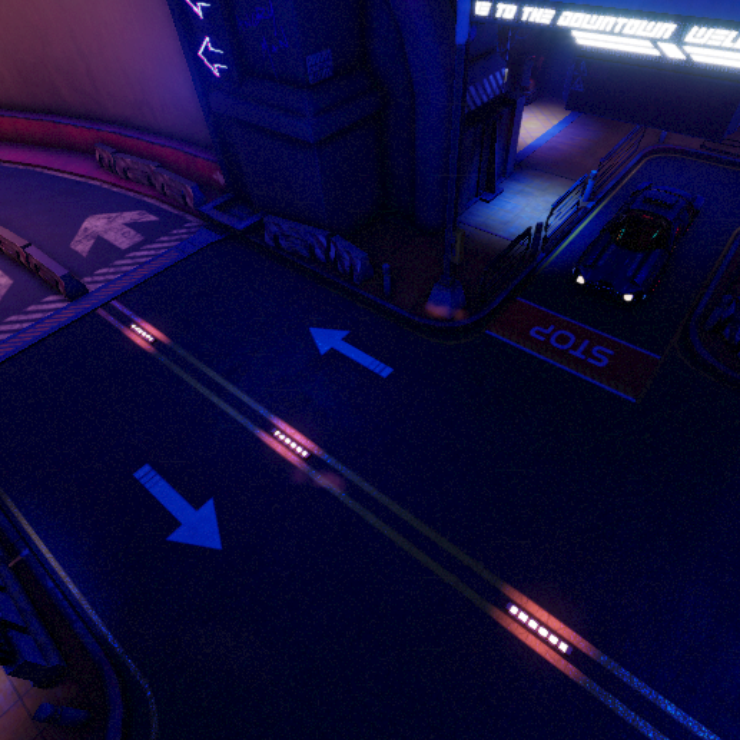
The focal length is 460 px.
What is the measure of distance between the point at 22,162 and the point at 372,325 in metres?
19.9

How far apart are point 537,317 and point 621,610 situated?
7.70 m

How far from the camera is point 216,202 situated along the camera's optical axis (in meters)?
17.6

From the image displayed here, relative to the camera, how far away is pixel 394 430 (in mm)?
10663

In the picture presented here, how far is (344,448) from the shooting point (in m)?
10.4

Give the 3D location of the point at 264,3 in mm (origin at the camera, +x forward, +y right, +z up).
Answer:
(11928, -2621, 9162)

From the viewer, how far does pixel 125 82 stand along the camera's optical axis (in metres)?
18.7

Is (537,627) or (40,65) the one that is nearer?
(537,627)

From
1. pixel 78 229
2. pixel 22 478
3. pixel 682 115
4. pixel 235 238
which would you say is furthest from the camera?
pixel 78 229

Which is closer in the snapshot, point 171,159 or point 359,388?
point 359,388

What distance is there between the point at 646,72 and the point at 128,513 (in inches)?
483

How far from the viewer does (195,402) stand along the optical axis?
38.4ft

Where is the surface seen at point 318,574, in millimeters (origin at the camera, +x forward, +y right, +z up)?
(8600, -956, -3889)

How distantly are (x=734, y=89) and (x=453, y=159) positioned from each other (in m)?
5.04

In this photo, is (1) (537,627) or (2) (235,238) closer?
(1) (537,627)

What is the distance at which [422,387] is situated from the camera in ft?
37.6

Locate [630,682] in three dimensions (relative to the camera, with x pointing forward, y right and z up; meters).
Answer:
(7.03, 4.21, -5.04)

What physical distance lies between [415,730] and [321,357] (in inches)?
329

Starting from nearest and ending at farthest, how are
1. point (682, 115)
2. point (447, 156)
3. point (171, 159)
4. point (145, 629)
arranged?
1. point (682, 115)
2. point (145, 629)
3. point (447, 156)
4. point (171, 159)

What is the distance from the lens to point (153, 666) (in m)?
7.82

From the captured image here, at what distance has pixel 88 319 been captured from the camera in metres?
14.2

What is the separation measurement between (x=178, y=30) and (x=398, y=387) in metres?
12.7

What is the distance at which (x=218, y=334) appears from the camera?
13.4 m
